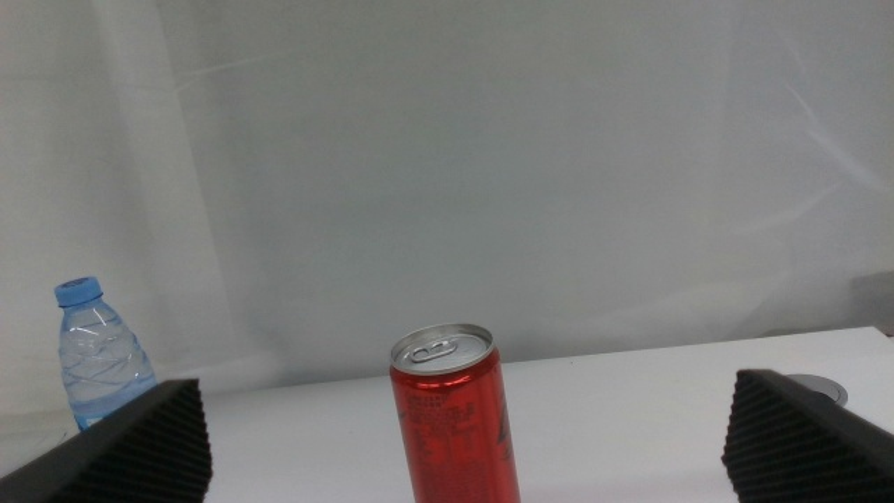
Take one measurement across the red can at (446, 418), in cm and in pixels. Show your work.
True size ≈ 5.2 cm
Edges: (400, 425), (506, 409)
Size in pixels = √((506 - 400)² + (425 - 409)²) = 107 px
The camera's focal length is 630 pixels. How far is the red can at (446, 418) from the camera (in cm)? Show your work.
Distance = focal length × true size / size in pixels = 630 × 5.2 / 107 = 30.6 cm
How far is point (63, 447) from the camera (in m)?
0.091
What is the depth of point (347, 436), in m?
0.534
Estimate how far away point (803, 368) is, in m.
0.517
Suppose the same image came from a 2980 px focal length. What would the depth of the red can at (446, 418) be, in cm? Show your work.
Distance = focal length × true size / size in pixels = 2980 × 5.2 / 107 = 144.8 cm
